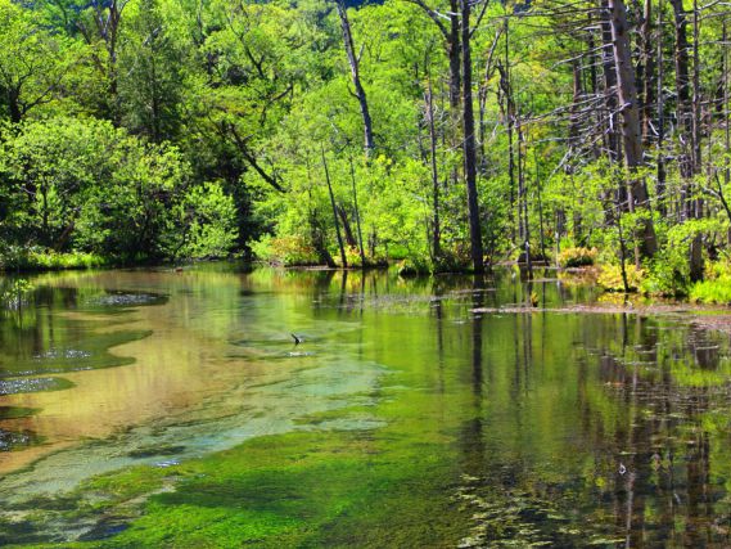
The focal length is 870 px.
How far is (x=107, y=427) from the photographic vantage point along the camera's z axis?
9.21m

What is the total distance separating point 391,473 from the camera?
7066 millimetres

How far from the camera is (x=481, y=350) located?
13441mm

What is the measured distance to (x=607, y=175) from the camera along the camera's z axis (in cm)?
2032

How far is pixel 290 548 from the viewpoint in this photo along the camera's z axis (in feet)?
18.1

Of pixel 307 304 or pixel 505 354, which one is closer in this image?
pixel 505 354

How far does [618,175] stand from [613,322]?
4.74 metres

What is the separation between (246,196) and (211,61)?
11405 mm

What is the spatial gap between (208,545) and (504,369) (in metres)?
6.75

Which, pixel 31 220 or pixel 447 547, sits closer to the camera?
pixel 447 547

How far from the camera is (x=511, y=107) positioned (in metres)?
41.9

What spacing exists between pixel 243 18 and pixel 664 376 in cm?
4946

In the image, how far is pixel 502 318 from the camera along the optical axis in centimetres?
1726

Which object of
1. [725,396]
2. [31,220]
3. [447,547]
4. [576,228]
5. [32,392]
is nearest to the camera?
[447,547]

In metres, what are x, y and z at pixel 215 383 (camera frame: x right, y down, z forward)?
(-2.01, 1.46, 11.56)

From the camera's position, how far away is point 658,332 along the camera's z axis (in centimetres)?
1412

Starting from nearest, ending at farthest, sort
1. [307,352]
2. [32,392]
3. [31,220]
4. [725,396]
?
[725,396] → [32,392] → [307,352] → [31,220]

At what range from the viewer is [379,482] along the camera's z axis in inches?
269

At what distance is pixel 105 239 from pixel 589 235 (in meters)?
25.6

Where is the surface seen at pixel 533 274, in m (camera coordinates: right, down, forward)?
(5.72, 0.00, 29.41)

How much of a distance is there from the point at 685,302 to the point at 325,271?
19042 mm

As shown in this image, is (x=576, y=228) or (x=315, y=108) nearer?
(x=576, y=228)

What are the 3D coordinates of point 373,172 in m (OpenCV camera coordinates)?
(0.32, -4.26, 36.31)
